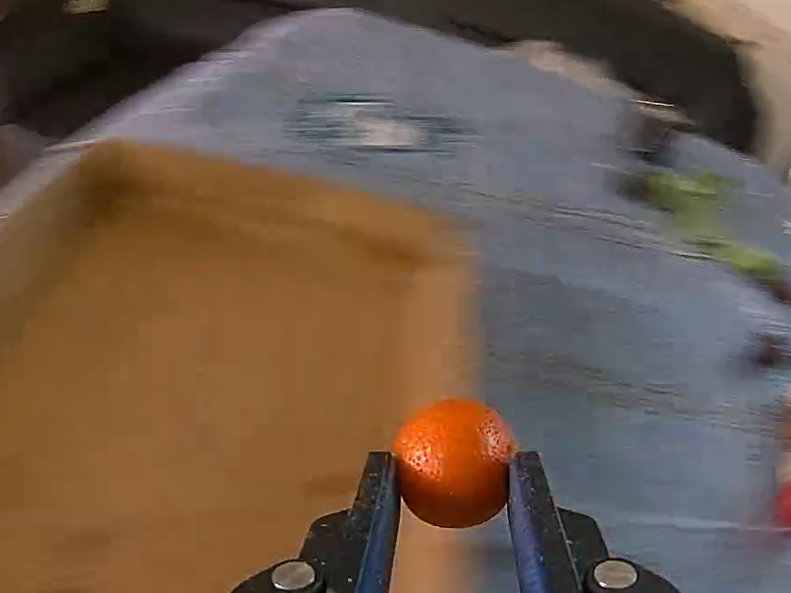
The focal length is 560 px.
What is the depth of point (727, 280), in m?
0.401
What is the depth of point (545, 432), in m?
0.250
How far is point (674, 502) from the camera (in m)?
0.241
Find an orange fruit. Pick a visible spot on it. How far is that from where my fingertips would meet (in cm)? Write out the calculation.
Where the fingertips would meet: pixel (453, 468), depth ≈ 13.1 cm
Orange fruit: pixel (454, 450), depth ≈ 11.5 cm
Ahead = object depth - fingertip depth = 11.5 - 13.1 = -1.6 cm
Right of the fingertips ≈ 0.0 cm
Down from the fingertips ≈ -0.8 cm
Total distance = √(ahead² + right² + down²) = √((-1.6)² + 0.0² + (-0.8)²) = 1.8 cm
